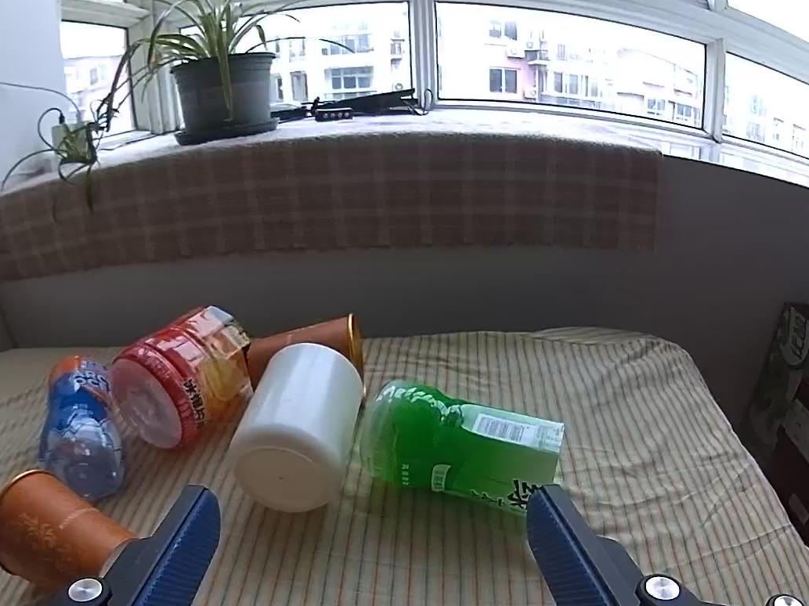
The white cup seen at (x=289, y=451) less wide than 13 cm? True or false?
True.
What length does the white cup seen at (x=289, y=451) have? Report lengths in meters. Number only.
0.111
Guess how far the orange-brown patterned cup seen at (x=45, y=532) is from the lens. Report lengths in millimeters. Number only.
202
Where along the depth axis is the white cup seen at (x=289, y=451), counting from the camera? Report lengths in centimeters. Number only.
26.0
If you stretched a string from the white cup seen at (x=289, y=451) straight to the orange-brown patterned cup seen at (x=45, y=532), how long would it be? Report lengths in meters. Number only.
0.147
